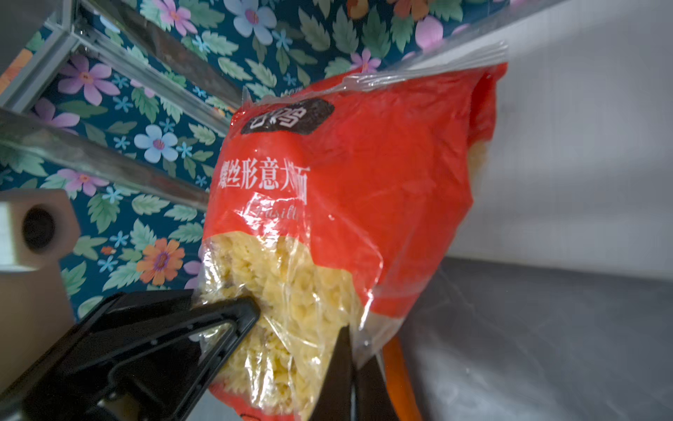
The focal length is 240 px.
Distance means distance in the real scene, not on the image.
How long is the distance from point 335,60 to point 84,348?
478 mm

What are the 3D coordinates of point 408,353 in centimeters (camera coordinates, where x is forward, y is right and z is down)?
(22.9, 5.5, 13.7)

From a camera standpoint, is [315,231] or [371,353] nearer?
[371,353]

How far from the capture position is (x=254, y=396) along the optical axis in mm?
132

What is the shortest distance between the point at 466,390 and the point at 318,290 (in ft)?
0.564

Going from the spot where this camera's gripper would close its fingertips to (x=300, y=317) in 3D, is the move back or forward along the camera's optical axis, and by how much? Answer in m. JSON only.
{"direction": "forward", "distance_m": 0.023}

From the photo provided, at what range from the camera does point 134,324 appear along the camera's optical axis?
120 millimetres

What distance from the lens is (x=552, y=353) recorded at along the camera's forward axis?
170 millimetres

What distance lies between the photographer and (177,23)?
44.3 cm

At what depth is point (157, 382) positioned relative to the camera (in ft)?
0.406

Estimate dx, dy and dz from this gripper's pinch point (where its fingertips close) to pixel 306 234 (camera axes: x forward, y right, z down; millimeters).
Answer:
(21, -21, -36)

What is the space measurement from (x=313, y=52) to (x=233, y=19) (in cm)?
14.6

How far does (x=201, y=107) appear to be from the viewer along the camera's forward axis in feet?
2.126

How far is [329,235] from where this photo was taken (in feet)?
0.348

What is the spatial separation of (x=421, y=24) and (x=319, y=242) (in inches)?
15.75

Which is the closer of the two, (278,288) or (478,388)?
(278,288)

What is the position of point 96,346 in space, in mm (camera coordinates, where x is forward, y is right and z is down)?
(109, -118, 62)

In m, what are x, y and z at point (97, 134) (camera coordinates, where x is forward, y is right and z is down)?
(0.513, -0.560, -0.141)

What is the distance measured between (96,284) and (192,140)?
0.377m

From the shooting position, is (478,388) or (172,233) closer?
(478,388)

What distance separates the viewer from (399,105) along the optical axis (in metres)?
0.125

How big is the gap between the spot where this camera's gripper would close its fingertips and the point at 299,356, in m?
0.042

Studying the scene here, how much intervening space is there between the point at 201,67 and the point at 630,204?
477mm

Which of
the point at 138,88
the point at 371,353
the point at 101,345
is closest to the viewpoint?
the point at 371,353

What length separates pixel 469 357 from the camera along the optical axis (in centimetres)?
19.9

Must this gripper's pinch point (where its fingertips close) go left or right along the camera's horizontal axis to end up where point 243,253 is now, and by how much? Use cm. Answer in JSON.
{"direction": "left", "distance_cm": 6.2}

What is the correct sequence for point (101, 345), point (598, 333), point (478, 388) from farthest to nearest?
point (478, 388) > point (598, 333) > point (101, 345)
